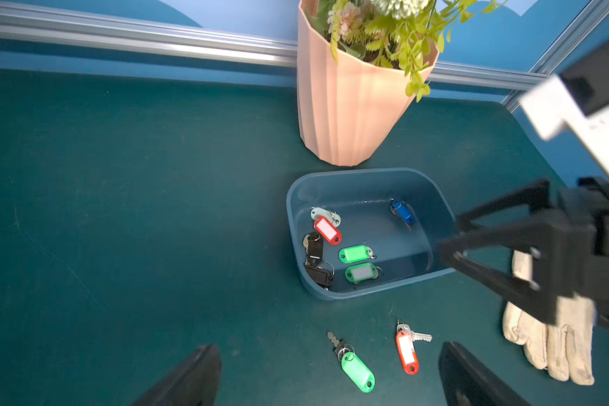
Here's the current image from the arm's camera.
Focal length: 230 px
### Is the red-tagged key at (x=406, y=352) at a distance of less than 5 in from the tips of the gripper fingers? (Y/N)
N

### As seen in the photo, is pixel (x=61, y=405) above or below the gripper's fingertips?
below

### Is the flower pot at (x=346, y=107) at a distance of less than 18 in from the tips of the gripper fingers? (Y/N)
Y

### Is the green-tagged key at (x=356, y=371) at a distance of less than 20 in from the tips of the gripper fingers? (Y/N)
Y

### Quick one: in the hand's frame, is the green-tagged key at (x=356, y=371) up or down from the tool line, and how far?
7.5 in down

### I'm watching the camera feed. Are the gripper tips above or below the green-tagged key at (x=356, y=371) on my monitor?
above

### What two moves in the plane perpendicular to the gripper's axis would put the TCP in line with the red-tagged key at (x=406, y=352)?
3.8 in right, 7.8 in down

